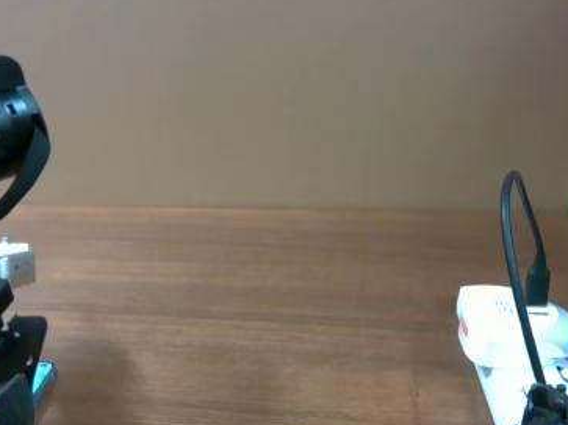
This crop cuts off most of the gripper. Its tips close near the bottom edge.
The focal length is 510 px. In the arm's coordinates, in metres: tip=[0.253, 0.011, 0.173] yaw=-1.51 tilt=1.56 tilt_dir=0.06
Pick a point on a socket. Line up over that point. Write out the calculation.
Socket: pixel (510, 352)
Spot straight below the gripper: below the picture
Error right in the picture ≈ 0.147 m
Error up in the picture ≈ 0.190 m
Picture right, in the arm's axes = (cos(yaw), sin(yaw)) = (cos(-1.51), sin(-1.51)) = (0.061, -0.998)
Picture up, in the arm's axes = (-sin(yaw), cos(yaw)) = (0.998, 0.061)
Move = error right × picture right + error up × picture up = 0.147 × (0.061, -0.998) + 0.190 × (0.998, 0.061) = (0.199, -0.135) m
New position = tip + move = (0.253, 0.011) + (0.199, -0.135) = (0.452, -0.124) m
Length of the move = √(0.199² + (-0.135)²) = 0.240 m
Lined up to begin with (within 0.02 m)? 0.240 ≥ 0.02, so no
